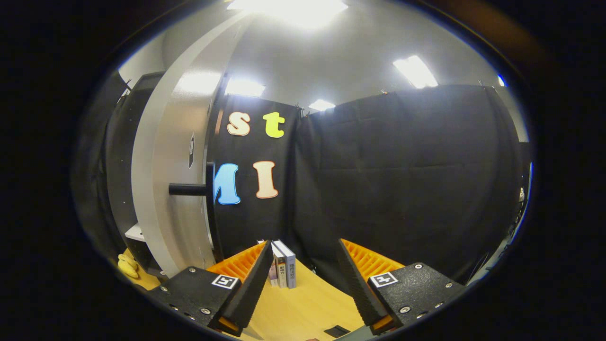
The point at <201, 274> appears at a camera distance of 6.3 centimeters.
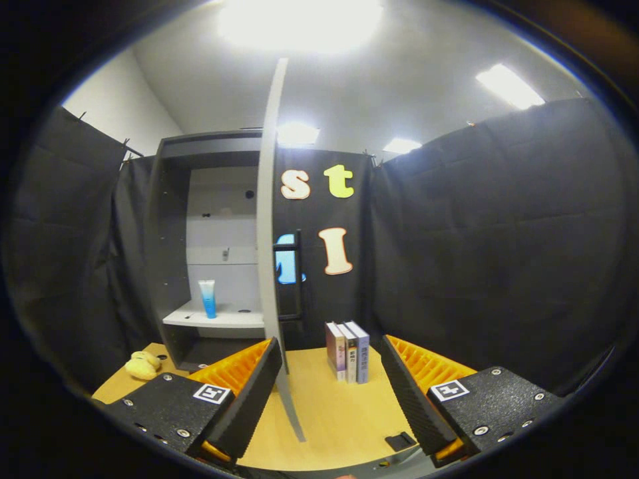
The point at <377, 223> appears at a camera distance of 142.2 centimeters.
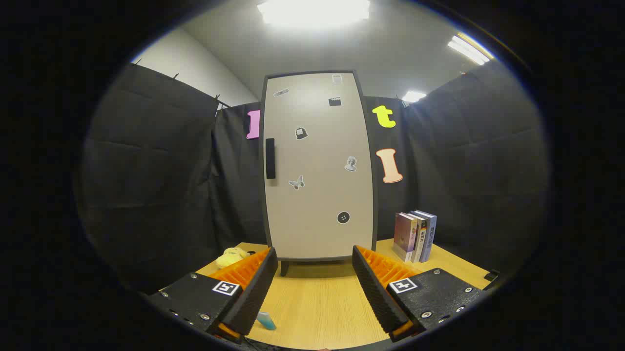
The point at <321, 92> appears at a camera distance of 48.5 centimeters.
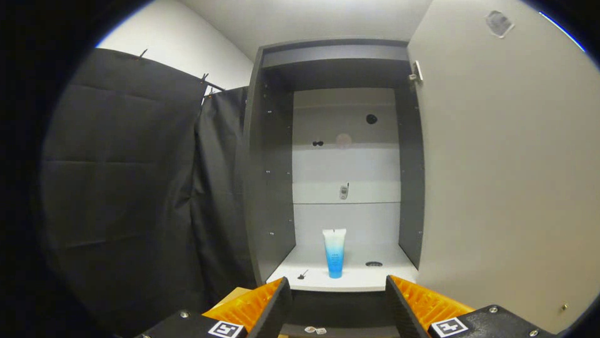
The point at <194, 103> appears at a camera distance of 106.3 centimeters.
